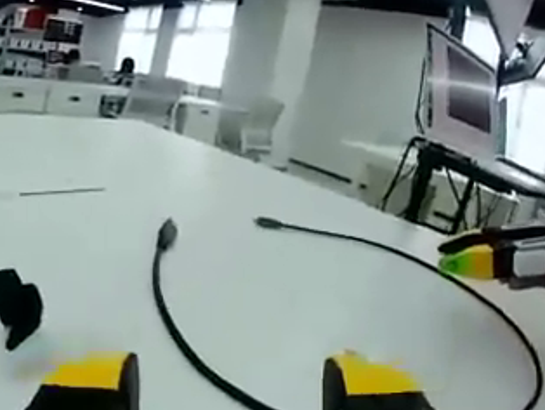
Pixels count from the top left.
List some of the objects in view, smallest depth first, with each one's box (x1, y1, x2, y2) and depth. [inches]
computer monitor: [422, 24, 500, 158], 25.4 in
white office chair: [47, 83, 102, 116], 91.9 in
white office chair: [121, 75, 186, 129], 103.5 in
white office chair: [219, 97, 285, 160], 142.6 in

